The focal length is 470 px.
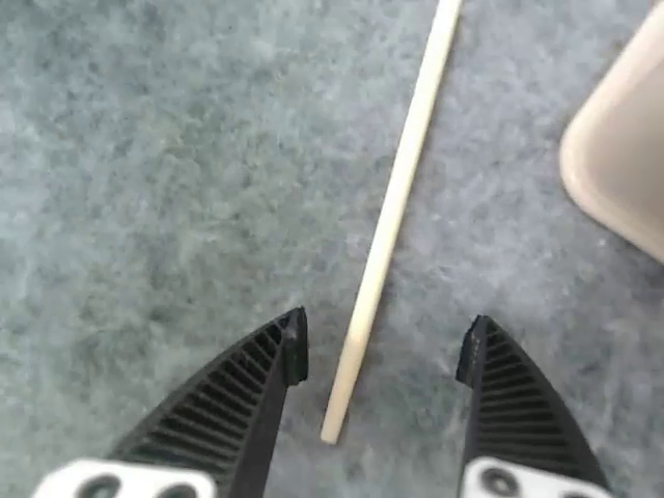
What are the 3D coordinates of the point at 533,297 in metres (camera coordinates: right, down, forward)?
(0.052, 0.013, 0.127)

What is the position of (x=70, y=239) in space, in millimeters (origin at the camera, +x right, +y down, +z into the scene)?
(-77, -3, 133)

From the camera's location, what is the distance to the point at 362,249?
0.426 ft

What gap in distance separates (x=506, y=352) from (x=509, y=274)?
30mm

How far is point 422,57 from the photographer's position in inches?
5.00

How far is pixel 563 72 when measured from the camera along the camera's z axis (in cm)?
12.4

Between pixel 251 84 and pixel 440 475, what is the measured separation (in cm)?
11.6

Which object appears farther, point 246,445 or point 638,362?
point 638,362

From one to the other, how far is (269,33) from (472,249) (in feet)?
0.26

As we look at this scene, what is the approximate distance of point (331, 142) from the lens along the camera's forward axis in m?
0.13

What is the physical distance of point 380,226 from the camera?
127 mm

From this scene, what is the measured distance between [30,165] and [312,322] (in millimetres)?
89

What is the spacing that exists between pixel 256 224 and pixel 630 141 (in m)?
0.10

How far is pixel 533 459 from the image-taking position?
81 mm

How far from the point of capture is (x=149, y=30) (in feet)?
0.41

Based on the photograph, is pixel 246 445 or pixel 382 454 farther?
pixel 382 454

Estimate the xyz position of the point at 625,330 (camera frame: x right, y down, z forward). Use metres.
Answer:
(0.075, 0.021, 0.125)

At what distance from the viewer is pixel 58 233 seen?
0.13 m

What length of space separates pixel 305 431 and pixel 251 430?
41 mm

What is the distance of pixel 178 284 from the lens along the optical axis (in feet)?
0.43

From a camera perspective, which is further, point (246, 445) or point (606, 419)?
point (606, 419)
